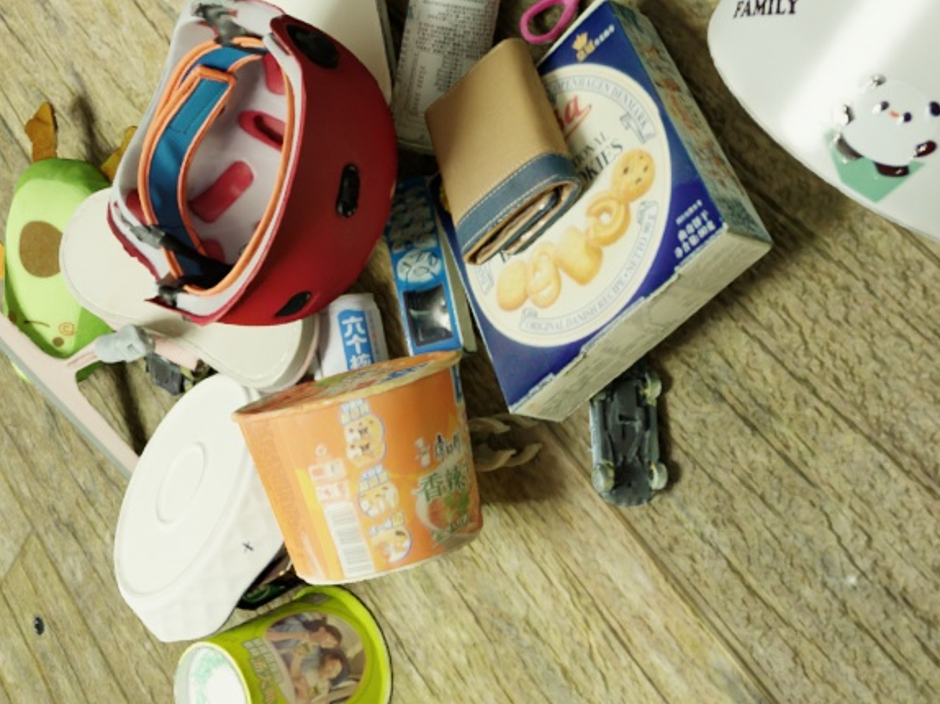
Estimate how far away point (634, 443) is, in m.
0.875
